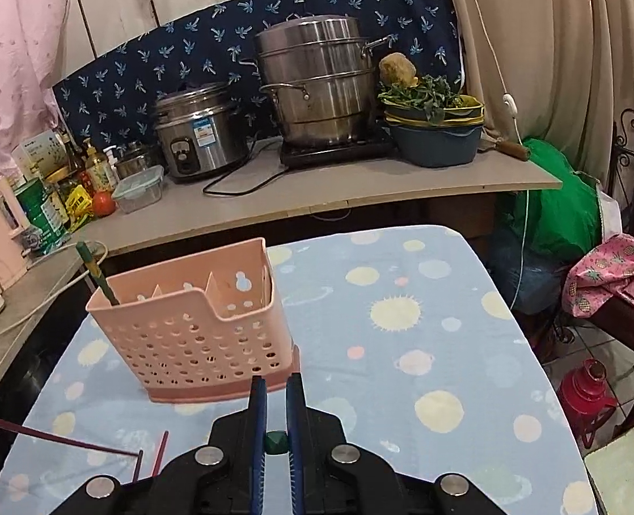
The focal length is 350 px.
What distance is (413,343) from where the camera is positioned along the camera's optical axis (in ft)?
1.21

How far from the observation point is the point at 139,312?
28.2cm

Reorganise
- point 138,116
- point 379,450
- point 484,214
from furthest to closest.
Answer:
1. point 138,116
2. point 484,214
3. point 379,450

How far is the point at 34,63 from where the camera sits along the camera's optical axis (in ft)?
2.59

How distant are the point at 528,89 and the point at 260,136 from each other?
0.95 m

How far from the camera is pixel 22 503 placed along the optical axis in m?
0.23

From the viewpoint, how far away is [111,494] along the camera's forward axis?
0.05 metres

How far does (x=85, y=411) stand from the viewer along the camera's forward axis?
351 mm

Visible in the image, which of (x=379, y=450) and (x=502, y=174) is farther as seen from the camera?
(x=502, y=174)

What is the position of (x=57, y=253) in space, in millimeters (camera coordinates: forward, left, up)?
(682, 621, 30)

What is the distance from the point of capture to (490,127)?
1000 mm

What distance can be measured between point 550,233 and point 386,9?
0.82 m

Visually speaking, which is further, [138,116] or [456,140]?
[138,116]

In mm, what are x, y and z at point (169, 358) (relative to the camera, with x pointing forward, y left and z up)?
(315, 145, -98)

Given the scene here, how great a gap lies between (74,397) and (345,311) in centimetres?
39.4

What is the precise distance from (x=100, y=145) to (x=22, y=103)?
380 mm

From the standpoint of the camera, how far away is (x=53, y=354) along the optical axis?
2.016ft

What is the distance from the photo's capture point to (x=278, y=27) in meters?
0.68

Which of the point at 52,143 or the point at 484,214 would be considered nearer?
the point at 484,214

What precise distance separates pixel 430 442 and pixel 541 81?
1.17 meters

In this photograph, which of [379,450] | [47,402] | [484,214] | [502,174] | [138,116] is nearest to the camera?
[379,450]

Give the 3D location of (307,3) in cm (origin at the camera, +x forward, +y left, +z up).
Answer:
(90.5, 0.2, 81.3)

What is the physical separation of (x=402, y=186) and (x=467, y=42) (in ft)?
2.10
